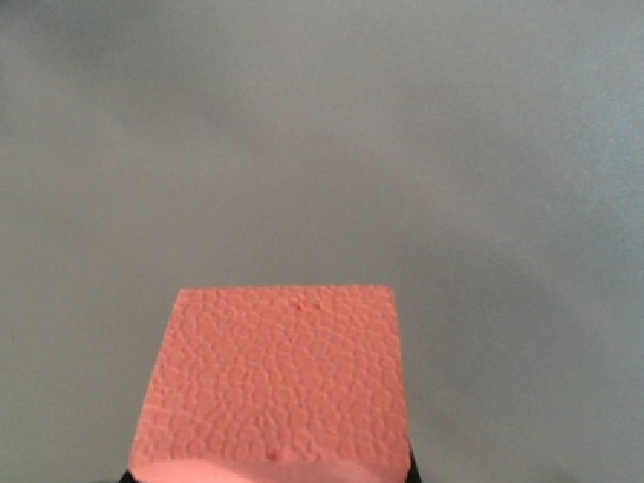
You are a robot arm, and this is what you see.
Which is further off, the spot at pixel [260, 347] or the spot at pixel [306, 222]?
the spot at pixel [306, 222]
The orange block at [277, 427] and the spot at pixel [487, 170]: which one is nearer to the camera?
The orange block at [277, 427] is nearer.
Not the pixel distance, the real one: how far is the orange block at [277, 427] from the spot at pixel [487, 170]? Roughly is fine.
25cm
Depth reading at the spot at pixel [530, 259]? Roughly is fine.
It's 36cm away.
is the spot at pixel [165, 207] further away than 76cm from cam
nope
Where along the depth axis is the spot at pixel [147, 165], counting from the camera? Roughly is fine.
Estimated at 36cm.
